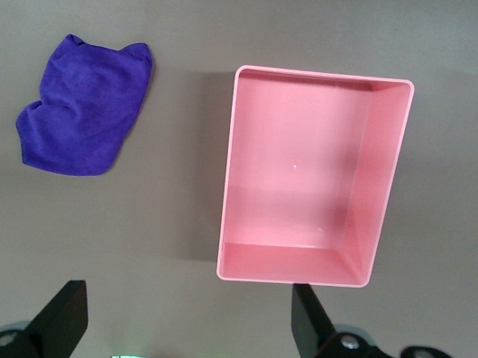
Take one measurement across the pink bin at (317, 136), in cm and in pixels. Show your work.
Actual span ~ 25.2 cm
Edge pixels: (227, 171), (389, 186)
Span in the image = sqrt((389 - 227)**2 + (186 - 171)**2) = 163 px
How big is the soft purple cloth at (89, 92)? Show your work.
Actual span ~ 22.7 cm
Edge pixels: (49, 170), (112, 49)
Span in the image = sqrt((112 - 49)**2 + (170 - 49)**2) = 136 px
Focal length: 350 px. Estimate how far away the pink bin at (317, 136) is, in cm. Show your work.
Depth = focal length * actual span / span in the image = 350 * 25.2 / 163 = 54.1 cm
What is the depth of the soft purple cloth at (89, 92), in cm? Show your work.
Depth = focal length * actual span / span in the image = 350 * 22.7 / 136 = 58.4 cm
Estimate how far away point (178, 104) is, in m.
0.567
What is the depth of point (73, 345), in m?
0.137
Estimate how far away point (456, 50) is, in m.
0.549
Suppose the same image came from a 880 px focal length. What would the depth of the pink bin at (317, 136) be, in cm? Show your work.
Depth = focal length * actual span / span in the image = 880 * 25.2 / 163 = 136.0 cm
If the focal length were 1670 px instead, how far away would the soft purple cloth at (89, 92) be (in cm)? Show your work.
Depth = focal length * actual span / span in the image = 1670 * 22.7 / 136 = 278.7 cm
